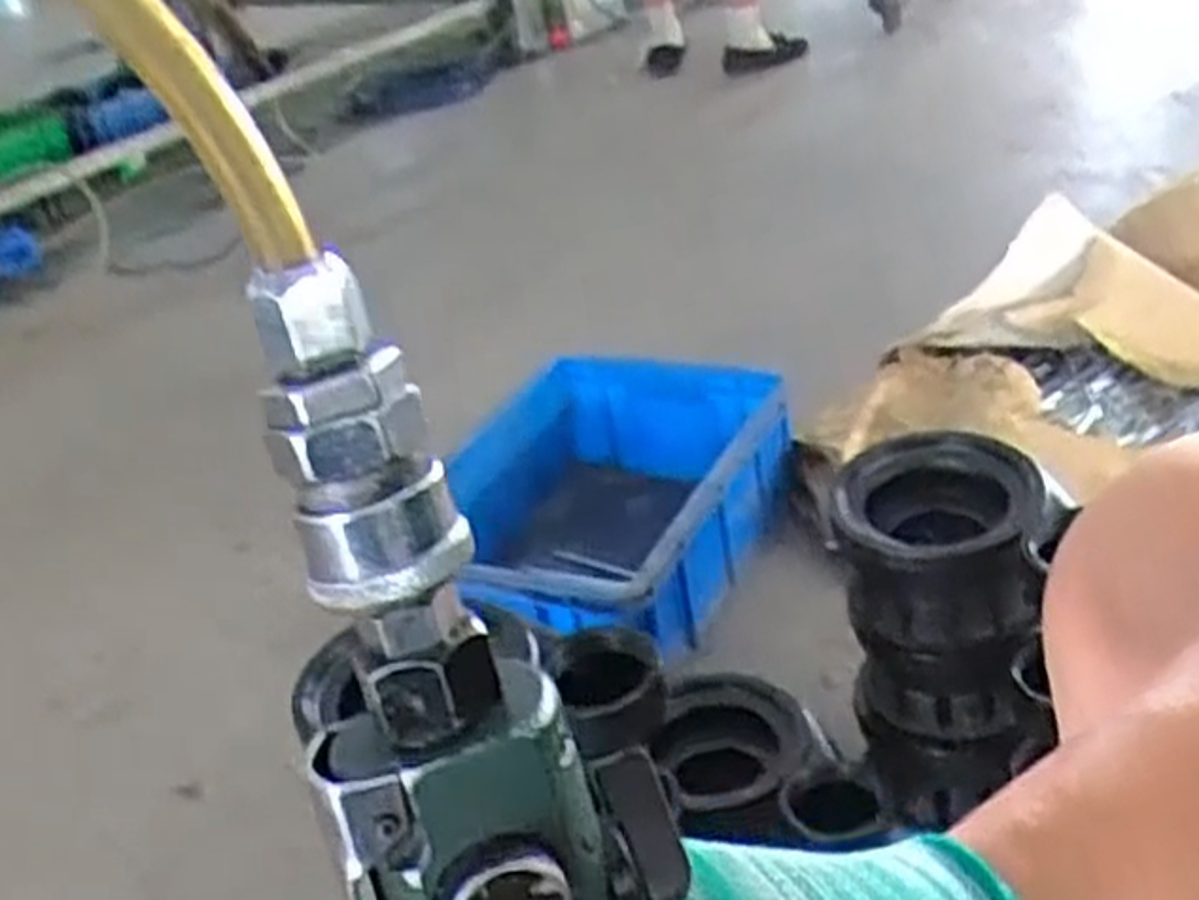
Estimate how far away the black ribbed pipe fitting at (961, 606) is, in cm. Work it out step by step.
Edges: (903, 436), (954, 823)
True span: about 29.0 cm
Apparent span = sqrt((954 - 903)^2 + (823 - 436)^2) = 390 px
Focal length: about 1300 px
Depth = focal length * true span / apparent span = 1300 * 29.0 / 390 = 96.7 cm
